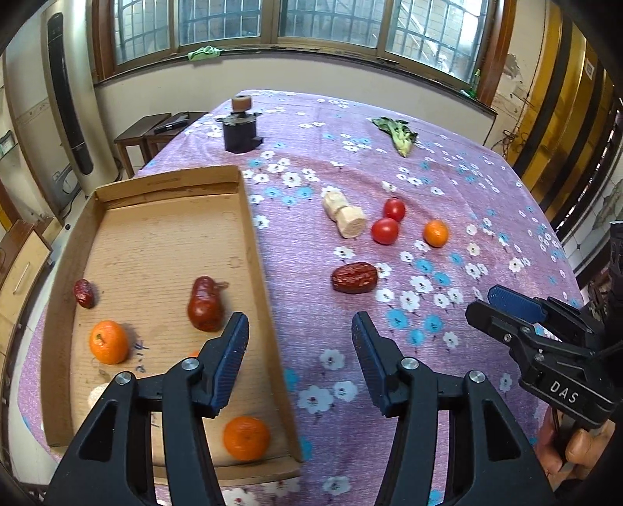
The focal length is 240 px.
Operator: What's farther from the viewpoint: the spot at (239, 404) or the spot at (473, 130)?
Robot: the spot at (473, 130)
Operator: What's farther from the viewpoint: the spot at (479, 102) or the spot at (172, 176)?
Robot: the spot at (479, 102)
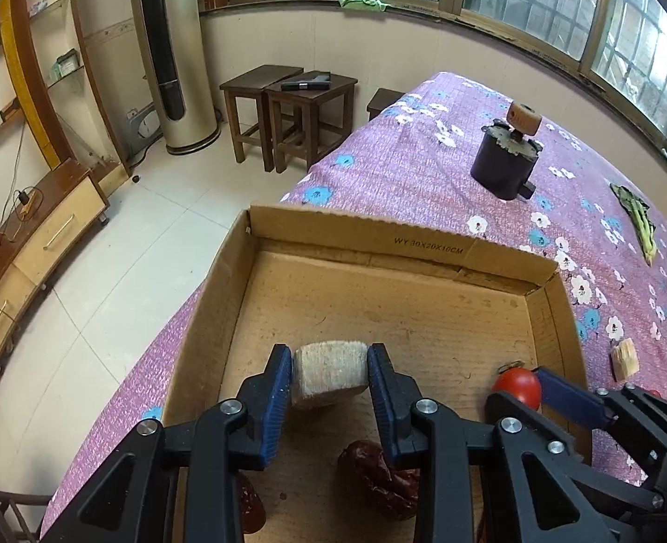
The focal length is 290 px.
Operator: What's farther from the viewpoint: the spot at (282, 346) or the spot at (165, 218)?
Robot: the spot at (165, 218)
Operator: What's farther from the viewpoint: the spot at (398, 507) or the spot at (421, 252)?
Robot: the spot at (421, 252)
